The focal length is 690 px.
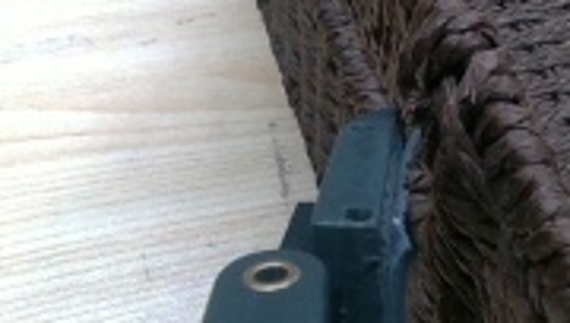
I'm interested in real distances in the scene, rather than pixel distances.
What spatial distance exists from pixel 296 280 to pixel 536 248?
1.04 inches

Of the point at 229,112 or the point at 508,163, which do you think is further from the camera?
the point at 229,112

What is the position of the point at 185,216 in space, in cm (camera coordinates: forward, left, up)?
(21.8, 2.9, -1.6)

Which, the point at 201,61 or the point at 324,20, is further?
the point at 201,61

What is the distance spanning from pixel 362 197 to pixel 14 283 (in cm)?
15.7

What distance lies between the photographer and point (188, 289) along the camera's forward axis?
0.673 feet

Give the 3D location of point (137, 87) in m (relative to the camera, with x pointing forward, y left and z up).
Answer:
(0.248, 0.049, 0.026)

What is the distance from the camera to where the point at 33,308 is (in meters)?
0.206

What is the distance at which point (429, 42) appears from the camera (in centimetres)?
9.1

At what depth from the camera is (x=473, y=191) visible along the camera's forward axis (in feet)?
0.284

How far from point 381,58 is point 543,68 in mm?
130

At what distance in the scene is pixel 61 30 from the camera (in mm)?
264

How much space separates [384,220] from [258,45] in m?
0.187

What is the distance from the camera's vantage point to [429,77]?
0.093 metres

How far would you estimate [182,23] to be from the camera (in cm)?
26.4

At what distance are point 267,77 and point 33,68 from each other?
79 mm

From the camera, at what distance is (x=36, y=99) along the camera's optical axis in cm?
24.7

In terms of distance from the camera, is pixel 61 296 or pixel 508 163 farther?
pixel 61 296

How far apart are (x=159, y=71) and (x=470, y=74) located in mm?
179

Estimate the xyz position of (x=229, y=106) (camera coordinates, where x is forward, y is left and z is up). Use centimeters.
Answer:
(24.1, 1.8, 1.9)

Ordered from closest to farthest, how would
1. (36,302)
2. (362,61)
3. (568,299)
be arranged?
1. (568,299)
2. (362,61)
3. (36,302)

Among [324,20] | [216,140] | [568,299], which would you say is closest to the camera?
[568,299]

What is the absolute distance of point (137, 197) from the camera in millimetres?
223
